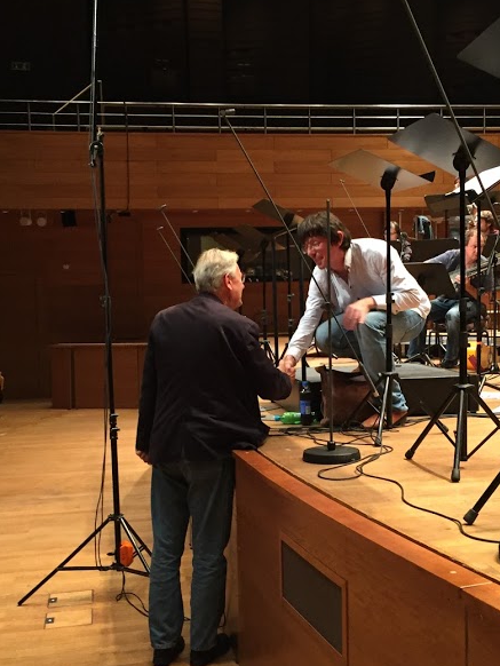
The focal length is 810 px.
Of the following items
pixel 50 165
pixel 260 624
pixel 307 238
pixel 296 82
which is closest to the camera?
pixel 260 624

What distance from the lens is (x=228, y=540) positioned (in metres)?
3.01

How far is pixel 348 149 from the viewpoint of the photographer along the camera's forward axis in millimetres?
10902

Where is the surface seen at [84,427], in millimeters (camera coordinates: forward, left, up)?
(8632, 1755, -1002)

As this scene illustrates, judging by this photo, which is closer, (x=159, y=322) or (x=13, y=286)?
(x=159, y=322)

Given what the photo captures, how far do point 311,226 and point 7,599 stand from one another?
2.07 meters

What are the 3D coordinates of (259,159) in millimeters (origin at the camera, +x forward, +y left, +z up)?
(10826, -123, 2276)

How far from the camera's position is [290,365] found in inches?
134

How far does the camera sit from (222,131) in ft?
36.5

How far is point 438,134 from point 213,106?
9.61m

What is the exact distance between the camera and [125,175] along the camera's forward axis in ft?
35.0

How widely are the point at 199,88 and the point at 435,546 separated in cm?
1190

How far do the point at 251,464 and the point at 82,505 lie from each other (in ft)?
9.04

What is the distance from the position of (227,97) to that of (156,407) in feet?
35.1

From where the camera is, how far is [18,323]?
12.2 metres

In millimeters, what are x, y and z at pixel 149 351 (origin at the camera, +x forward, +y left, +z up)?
(2917, 359, -68)

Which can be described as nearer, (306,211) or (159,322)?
(159,322)

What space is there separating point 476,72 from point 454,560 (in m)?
12.4

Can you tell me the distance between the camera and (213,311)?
2864 millimetres

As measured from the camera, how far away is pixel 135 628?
320 cm

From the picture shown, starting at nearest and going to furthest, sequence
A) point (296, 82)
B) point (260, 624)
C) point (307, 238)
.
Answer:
point (260, 624), point (307, 238), point (296, 82)

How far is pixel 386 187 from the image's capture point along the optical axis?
3.18 m
